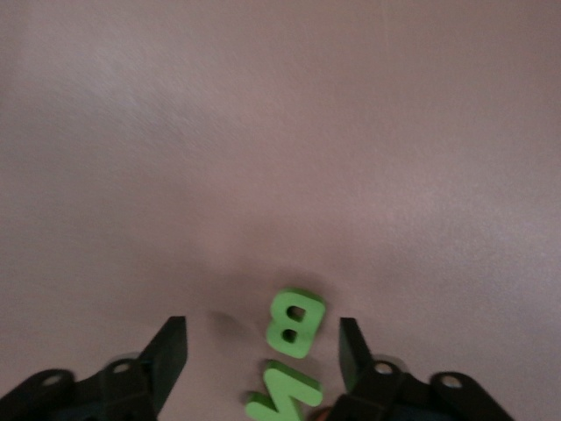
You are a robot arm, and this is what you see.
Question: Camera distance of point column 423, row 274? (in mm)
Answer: Depth: 165 millimetres.

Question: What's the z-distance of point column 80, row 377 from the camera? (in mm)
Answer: That's 176 millimetres.

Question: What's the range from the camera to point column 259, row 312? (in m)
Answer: It's about 0.170 metres away.

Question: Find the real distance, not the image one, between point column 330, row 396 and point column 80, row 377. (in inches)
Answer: Best guess: 5.1 inches.

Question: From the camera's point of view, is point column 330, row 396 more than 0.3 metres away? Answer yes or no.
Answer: No

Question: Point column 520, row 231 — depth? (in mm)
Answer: Roughly 162 millimetres from the viewpoint.

